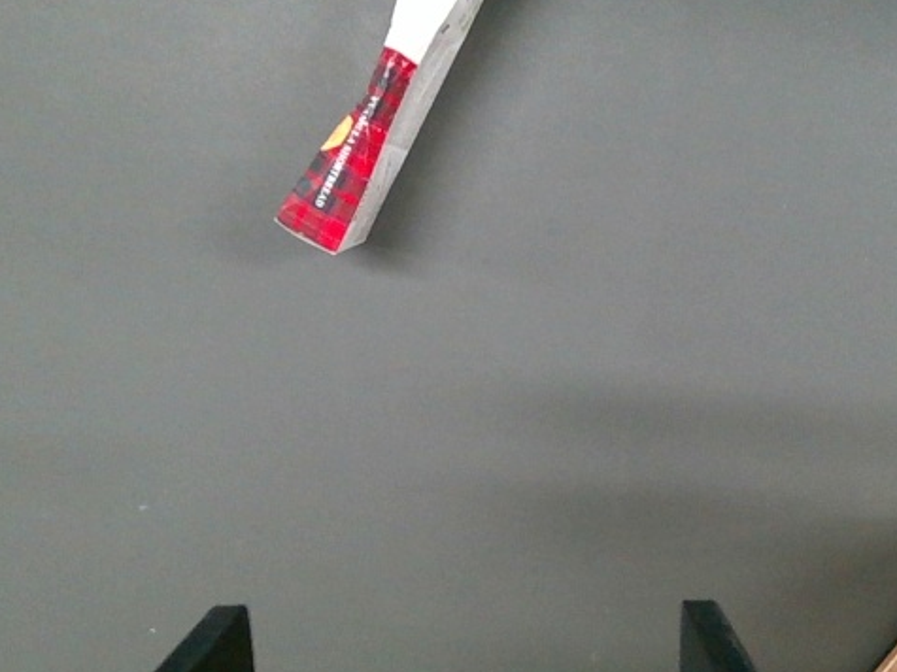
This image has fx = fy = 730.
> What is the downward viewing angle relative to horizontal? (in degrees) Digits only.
78
